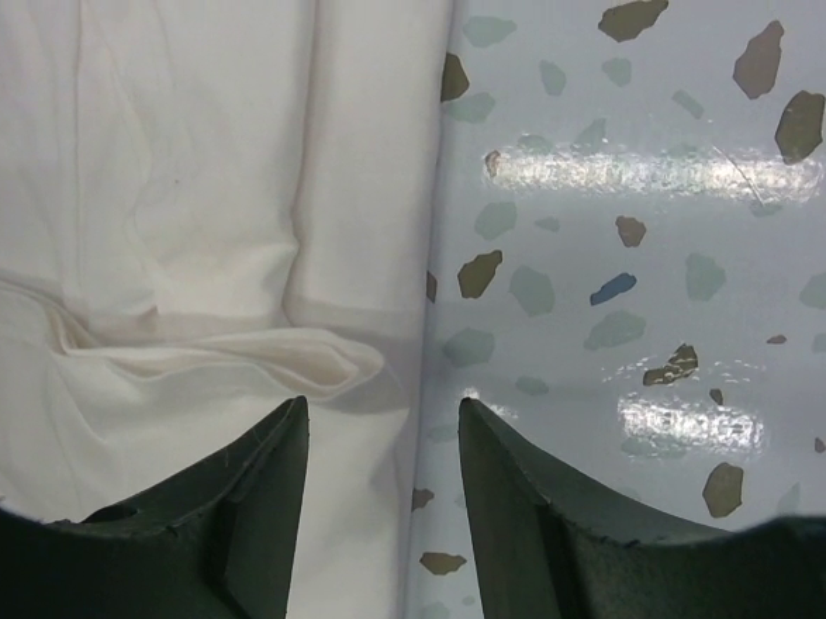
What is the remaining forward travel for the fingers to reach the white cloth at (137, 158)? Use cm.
The white cloth at (137, 158): 12.5 cm.
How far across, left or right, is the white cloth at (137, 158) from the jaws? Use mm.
That's 103 mm to the left.
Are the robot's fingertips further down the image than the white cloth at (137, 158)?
Yes.
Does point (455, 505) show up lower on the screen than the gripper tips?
Yes.
